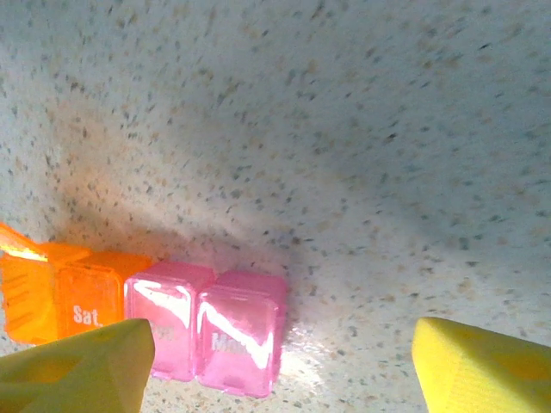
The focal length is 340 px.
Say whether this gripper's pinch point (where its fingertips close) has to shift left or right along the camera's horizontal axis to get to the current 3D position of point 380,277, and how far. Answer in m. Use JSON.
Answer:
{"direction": "right", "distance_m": 0.037}

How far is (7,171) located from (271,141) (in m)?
0.12

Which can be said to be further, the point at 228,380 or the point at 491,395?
the point at 228,380

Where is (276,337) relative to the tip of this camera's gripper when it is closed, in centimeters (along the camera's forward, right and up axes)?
(2.9, -0.1, -1.2)

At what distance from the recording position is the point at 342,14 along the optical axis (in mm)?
111

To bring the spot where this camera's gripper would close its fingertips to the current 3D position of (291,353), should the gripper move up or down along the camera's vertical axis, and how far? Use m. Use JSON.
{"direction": "down", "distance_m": 0.024}

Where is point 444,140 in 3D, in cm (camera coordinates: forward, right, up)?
(11.1, 5.6, 2.3)

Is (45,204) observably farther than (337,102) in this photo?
Yes

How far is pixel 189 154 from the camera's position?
0.13 m

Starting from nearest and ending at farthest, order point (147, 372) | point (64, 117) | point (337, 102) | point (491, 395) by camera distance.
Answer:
point (491, 395), point (147, 372), point (337, 102), point (64, 117)

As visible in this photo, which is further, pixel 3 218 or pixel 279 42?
pixel 3 218

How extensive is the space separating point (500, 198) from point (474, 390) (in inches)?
2.73

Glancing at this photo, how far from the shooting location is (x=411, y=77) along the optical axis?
0.361 ft

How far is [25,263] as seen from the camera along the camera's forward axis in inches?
5.31

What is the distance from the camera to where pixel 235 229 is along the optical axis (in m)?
0.13

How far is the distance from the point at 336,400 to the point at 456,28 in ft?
0.47

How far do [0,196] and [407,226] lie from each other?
17.7cm

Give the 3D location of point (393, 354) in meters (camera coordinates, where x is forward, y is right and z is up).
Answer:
(0.129, 0.045, -0.055)

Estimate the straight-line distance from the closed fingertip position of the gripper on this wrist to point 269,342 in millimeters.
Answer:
25

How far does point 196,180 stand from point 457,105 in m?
0.10

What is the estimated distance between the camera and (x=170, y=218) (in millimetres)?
138

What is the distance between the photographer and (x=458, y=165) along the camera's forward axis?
112 millimetres

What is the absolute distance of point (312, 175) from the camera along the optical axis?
0.402 ft

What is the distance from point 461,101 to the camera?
10.8cm

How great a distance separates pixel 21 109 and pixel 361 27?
14.2 centimetres

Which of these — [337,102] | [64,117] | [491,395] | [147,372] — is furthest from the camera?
[64,117]

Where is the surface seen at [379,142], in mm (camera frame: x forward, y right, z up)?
(116, 35, 23)
